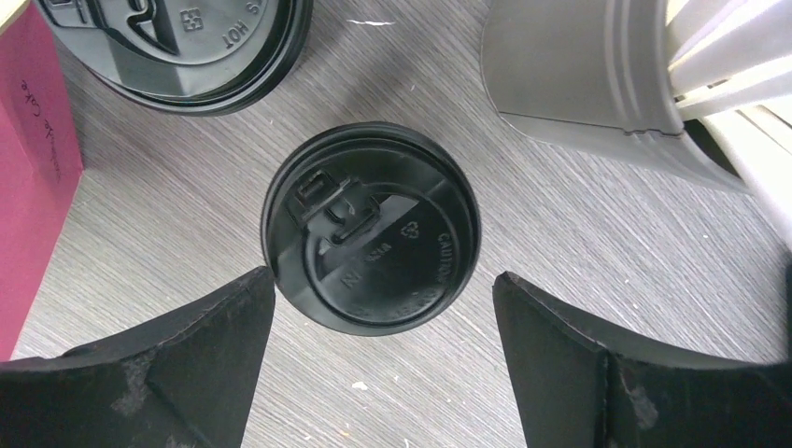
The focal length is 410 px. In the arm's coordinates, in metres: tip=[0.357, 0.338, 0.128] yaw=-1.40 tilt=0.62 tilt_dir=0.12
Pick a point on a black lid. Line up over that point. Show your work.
Black lid: at (372, 226)
Going straight down, the gripper lands at: (382, 271)
Error right in the image ~ -0.003 m
Error up in the image ~ 0.018 m
Image right, in the arm's axes = (cos(yaw), sin(yaw)) = (cos(-1.40), sin(-1.40)) = (0.170, -0.985)
Image up, in the arm's axes = (-sin(yaw), cos(yaw)) = (0.985, 0.170)
Move = error right * image right + error up * image up = -0.003 * (0.170, -0.985) + 0.018 * (0.985, 0.170) = (0.017, 0.006) m
Target = tip + move = (0.357, 0.338) + (0.017, 0.006) = (0.374, 0.344) m
Length of the move = sqrt(0.017**2 + 0.006**2) = 0.018 m
Lined up already (within 0.02 m)? 0.018 < 0.02, so yes
